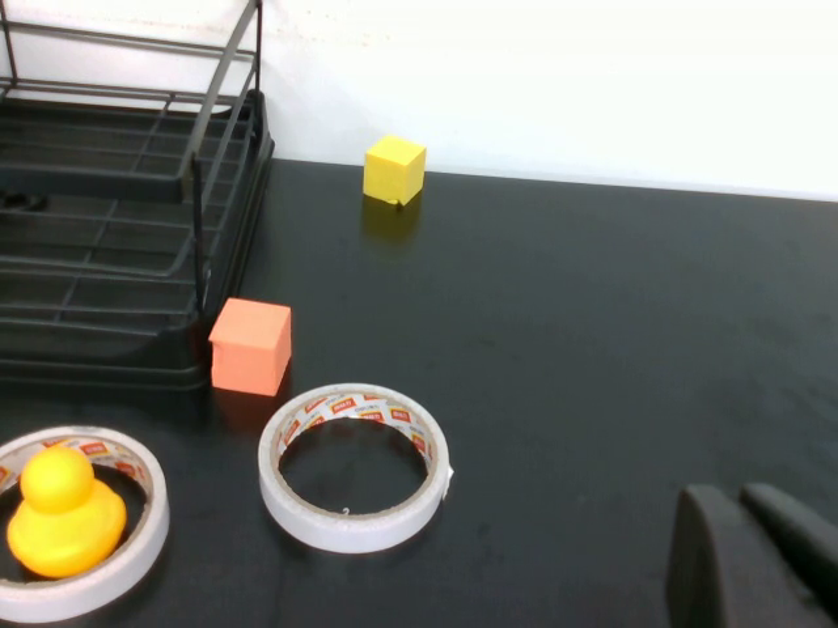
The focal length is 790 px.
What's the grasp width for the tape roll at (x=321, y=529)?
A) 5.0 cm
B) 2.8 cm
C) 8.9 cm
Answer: C) 8.9 cm
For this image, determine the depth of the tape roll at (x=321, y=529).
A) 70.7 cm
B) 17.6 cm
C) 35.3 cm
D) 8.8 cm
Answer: C) 35.3 cm
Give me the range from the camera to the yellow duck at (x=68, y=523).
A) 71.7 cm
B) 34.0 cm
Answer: B) 34.0 cm
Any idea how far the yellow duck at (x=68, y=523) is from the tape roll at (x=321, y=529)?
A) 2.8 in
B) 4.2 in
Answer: B) 4.2 in
